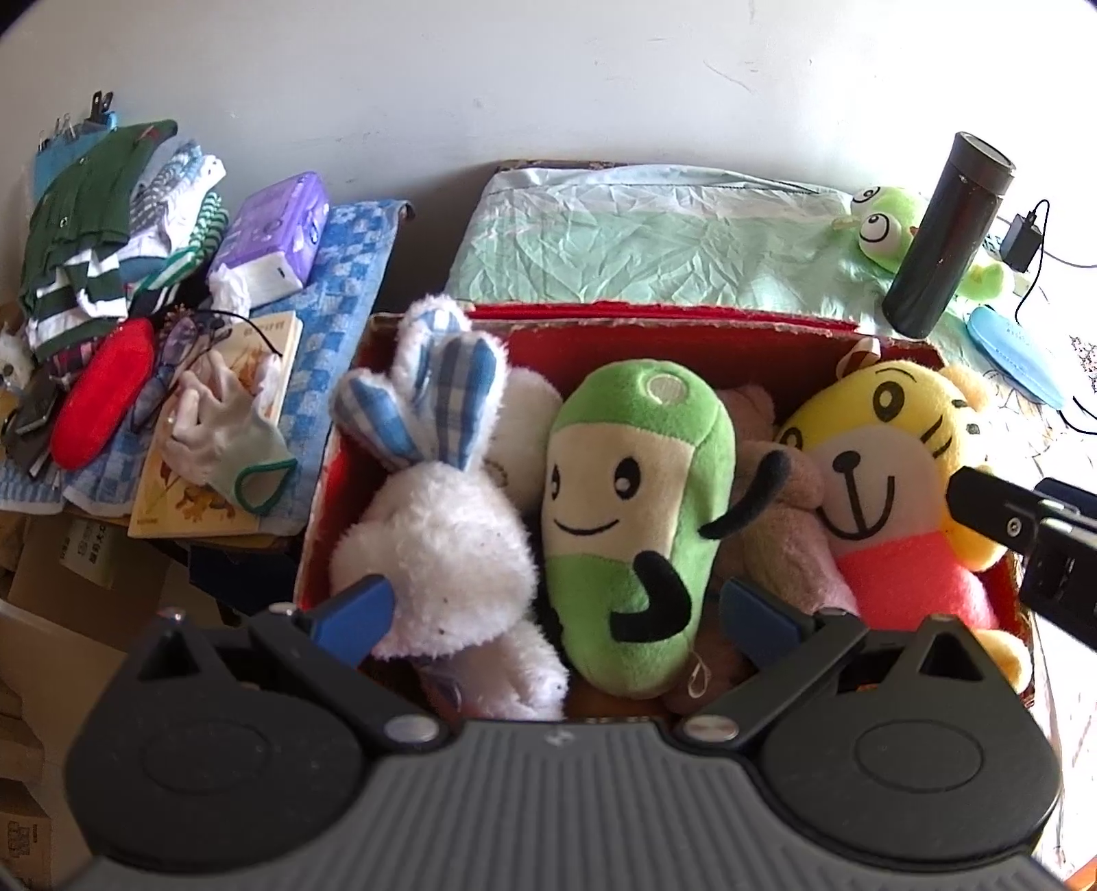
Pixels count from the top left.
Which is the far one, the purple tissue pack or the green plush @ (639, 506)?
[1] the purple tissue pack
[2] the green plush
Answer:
1
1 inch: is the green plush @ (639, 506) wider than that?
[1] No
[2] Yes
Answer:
2
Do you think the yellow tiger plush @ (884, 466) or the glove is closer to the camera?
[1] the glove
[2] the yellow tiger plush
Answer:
2
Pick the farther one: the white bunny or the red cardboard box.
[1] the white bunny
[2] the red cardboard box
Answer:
2
